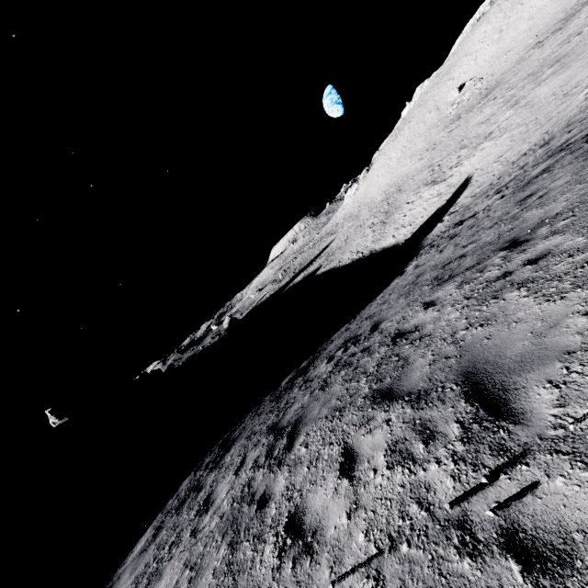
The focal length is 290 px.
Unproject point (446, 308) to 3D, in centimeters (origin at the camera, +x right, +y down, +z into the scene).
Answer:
(296, 28, 572)

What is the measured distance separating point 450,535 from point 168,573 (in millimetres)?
5548

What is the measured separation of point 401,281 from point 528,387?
1249 cm

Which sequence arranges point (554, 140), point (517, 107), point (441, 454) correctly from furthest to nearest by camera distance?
point (517, 107), point (554, 140), point (441, 454)

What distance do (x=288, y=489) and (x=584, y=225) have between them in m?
5.88

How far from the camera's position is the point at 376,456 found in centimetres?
355

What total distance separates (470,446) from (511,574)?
0.97 meters

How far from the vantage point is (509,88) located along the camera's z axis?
115 feet

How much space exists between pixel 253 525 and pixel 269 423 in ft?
12.4

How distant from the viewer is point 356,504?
3.19 metres

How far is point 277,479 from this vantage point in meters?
5.09

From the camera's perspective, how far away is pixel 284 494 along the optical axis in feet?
14.8

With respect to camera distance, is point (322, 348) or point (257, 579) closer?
point (257, 579)

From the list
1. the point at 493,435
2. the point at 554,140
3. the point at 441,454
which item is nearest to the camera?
the point at 493,435

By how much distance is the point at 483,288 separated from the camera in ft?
16.8

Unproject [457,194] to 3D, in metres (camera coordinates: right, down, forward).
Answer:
(15.50, -9.47, 27.94)

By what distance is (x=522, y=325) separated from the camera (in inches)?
136

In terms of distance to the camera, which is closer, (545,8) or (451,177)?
(451,177)

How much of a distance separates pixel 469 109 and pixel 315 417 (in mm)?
57659

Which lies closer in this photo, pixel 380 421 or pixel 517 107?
pixel 380 421

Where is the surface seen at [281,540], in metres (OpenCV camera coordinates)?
(-0.16, 3.12, 3.72)

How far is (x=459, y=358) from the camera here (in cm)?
388

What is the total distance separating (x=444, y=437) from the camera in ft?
9.70
